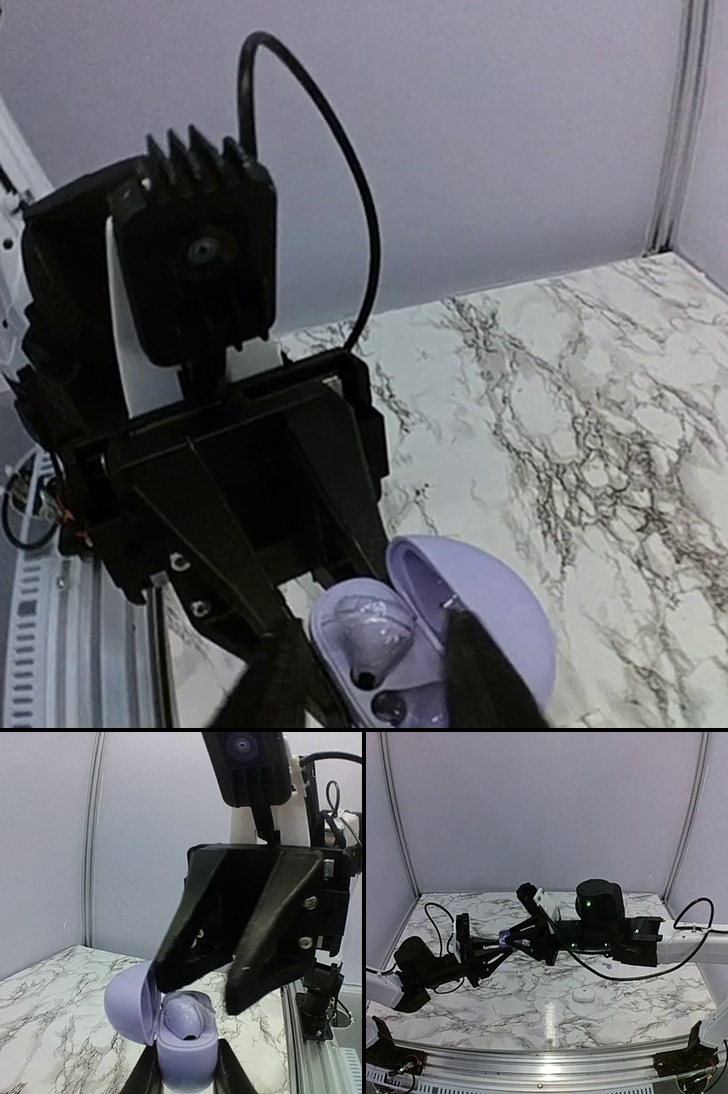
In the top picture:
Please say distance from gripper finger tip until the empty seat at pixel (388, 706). approximately 1.5 cm
